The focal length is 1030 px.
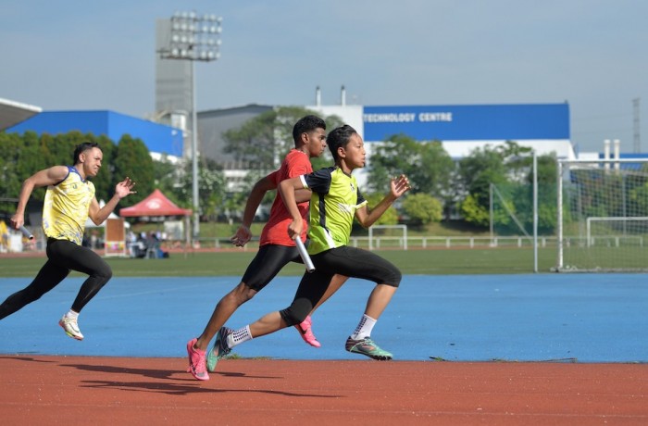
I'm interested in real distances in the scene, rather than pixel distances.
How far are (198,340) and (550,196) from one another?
48.8 m

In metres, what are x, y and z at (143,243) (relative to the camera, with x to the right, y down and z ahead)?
(-8.21, 1.36, 46.81)

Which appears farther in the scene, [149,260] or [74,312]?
[149,260]

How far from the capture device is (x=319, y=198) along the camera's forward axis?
7.39 m

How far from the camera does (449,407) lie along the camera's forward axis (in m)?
6.21

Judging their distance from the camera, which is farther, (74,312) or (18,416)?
(74,312)

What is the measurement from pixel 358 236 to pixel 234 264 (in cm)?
2982

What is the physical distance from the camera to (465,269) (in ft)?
94.7

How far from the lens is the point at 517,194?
59.4 meters

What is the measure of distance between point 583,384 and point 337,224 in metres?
2.05

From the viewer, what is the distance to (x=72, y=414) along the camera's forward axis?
19.9ft

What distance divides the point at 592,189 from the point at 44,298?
2093 centimetres

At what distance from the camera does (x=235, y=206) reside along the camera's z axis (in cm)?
7900

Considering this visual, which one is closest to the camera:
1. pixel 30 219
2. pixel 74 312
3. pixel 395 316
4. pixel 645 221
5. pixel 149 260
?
pixel 74 312

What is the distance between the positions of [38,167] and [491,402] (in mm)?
76296

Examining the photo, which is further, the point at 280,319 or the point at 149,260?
the point at 149,260

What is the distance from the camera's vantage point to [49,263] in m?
8.93

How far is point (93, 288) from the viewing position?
8938mm

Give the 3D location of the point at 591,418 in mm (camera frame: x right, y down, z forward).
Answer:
(1504, 1150, 5789)

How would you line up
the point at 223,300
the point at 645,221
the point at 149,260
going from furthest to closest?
the point at 149,260
the point at 645,221
the point at 223,300

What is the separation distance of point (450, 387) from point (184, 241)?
165ft

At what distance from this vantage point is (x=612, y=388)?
6.95m

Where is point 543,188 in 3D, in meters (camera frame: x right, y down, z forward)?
(12.21, -1.36, 57.31)
